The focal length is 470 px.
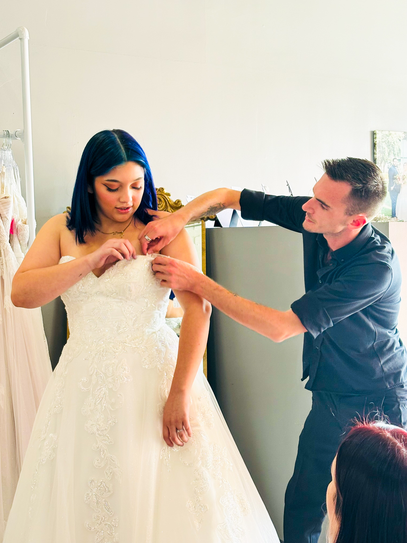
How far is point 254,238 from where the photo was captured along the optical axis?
2.04 meters

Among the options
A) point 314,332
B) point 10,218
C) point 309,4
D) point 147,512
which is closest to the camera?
point 147,512

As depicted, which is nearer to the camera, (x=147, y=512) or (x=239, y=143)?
(x=147, y=512)

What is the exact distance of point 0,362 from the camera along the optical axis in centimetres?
182

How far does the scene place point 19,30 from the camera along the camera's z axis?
179cm

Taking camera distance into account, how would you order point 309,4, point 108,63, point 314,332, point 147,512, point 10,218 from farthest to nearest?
point 309,4, point 108,63, point 10,218, point 314,332, point 147,512

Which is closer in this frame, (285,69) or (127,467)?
(127,467)

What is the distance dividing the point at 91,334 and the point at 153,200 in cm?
48

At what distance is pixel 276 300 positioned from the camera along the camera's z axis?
1955 mm

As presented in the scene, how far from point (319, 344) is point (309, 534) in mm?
624

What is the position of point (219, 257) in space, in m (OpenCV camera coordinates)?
(0.07, -0.06, 2.22)

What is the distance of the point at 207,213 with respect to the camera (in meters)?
1.65

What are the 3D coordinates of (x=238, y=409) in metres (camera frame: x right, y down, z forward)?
(0.16, 0.64, 2.16)

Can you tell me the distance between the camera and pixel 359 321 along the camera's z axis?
1.38 meters

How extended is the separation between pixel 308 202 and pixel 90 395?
814 millimetres

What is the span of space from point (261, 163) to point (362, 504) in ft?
7.50

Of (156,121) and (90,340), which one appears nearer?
(90,340)

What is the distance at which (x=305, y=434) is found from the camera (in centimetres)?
152

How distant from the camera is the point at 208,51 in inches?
100

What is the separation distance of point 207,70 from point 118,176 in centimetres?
150

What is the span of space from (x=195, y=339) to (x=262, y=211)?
0.58 meters

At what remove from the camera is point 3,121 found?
2217mm

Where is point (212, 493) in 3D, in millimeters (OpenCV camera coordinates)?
(22, 540, 1137)
